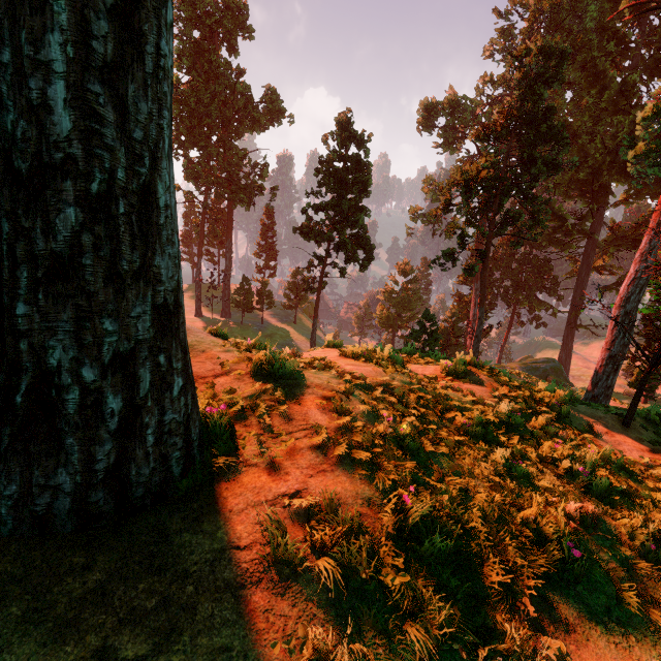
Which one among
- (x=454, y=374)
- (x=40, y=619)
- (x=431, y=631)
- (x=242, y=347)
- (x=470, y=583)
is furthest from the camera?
(x=454, y=374)

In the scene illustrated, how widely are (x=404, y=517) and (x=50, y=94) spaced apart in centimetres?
379

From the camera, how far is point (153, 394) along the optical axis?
243cm

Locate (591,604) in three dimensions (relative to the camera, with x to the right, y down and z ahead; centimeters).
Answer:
(229, 241, 290)

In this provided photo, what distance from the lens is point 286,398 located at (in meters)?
4.37

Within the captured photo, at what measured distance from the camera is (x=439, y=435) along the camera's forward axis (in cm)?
476

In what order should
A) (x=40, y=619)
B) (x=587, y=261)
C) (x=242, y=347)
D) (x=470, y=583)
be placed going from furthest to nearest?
1. (x=587, y=261)
2. (x=242, y=347)
3. (x=470, y=583)
4. (x=40, y=619)

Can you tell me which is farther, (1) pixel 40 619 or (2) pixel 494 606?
(2) pixel 494 606

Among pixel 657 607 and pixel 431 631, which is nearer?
pixel 431 631

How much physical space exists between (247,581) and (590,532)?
371 cm

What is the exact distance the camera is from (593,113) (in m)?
39.6

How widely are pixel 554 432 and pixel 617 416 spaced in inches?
148

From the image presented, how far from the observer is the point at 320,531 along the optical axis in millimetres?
2535

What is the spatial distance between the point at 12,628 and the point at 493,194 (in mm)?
28113

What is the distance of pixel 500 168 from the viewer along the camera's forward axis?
85.4 ft

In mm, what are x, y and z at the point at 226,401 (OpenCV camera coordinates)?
(-1311, 894, 4176)

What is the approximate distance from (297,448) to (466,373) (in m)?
5.85

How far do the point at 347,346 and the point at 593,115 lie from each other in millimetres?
47096

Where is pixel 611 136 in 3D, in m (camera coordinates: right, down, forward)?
(31.93, -21.97, 37.50)

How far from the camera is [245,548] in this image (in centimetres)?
239

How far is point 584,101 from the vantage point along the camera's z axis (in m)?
37.1

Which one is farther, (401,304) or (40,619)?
(401,304)

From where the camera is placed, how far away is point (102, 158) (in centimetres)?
191
